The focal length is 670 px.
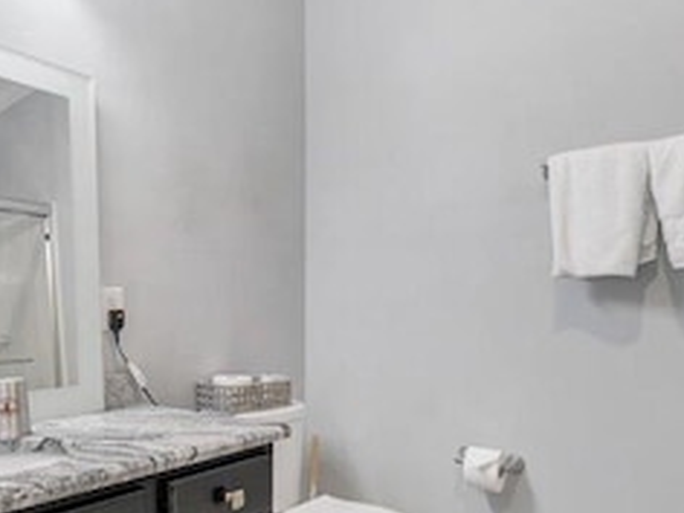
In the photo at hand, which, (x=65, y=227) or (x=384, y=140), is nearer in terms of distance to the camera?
(x=65, y=227)

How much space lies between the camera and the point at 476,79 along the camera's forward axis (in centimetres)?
233

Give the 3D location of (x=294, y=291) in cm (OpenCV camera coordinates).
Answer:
(-21, 15, 255)

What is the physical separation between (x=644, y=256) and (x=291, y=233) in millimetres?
1196

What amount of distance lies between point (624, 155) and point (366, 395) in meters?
1.14

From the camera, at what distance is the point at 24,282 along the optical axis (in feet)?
5.21

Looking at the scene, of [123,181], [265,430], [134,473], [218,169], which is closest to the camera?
[134,473]

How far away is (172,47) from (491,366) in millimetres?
1431

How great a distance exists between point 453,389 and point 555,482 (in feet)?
1.38

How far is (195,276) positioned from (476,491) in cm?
117

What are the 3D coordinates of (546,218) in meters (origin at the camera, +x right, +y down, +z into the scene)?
(0.60, -0.10, 2.16)

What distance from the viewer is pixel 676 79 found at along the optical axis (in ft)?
6.64

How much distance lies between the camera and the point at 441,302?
7.60ft

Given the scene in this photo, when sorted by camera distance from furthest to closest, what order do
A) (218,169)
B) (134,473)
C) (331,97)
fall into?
(331,97) > (218,169) > (134,473)

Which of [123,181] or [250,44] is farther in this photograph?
[250,44]

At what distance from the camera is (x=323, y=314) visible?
2.56 meters

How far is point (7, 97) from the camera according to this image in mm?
1591

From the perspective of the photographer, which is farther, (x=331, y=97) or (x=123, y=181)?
(x=331, y=97)

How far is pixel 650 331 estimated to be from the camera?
1988 millimetres

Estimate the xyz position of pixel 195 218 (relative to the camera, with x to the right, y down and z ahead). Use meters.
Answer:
(-0.49, -0.11, 2.12)

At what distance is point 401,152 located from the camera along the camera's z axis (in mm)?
2447

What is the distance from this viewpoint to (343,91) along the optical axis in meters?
2.61

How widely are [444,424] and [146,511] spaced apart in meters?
1.31
